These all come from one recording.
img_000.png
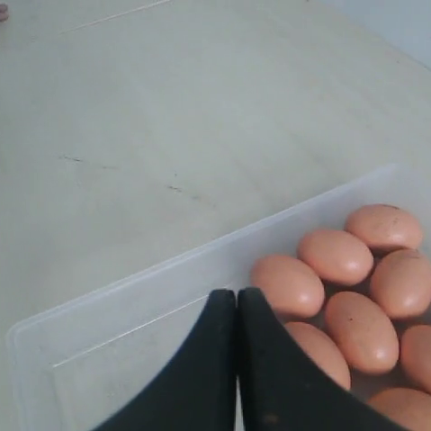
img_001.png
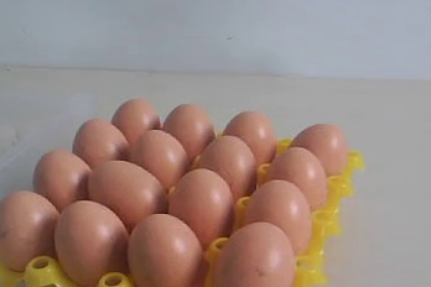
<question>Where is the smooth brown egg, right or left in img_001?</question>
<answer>left</answer>
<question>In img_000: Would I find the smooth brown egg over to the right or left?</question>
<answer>right</answer>
